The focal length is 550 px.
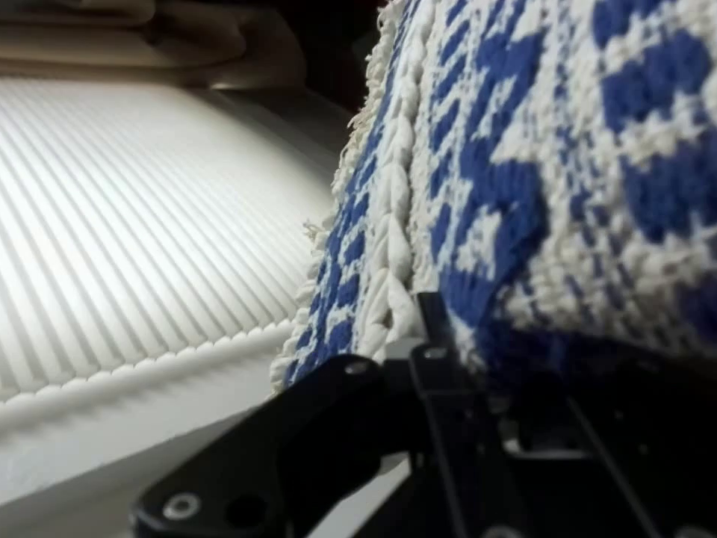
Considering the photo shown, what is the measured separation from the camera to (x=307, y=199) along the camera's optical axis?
967 millimetres

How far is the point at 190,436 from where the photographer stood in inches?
21.18

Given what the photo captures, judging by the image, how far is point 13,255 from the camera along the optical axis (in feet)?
2.010

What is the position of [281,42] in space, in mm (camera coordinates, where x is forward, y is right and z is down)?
(1445, -203, -597)

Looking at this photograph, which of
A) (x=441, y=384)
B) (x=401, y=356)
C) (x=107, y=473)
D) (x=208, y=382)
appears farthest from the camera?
(x=208, y=382)

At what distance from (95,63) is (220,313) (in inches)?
29.14

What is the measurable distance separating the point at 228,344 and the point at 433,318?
0.505 meters

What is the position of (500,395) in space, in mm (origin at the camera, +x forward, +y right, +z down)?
(138, 36, 32)

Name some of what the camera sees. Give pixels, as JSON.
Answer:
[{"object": "window blind", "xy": [63, 238]}, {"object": "pillow", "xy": [495, 134]}]

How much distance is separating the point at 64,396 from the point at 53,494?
8.8cm

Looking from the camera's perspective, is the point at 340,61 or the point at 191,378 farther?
the point at 340,61

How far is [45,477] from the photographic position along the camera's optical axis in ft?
1.510

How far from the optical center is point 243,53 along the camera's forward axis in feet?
4.433

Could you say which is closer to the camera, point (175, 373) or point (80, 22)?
point (175, 373)

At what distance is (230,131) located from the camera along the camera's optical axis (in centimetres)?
112.4

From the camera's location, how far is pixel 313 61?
5.231 ft

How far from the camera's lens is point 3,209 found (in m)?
0.674

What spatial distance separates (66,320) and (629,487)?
59.6cm
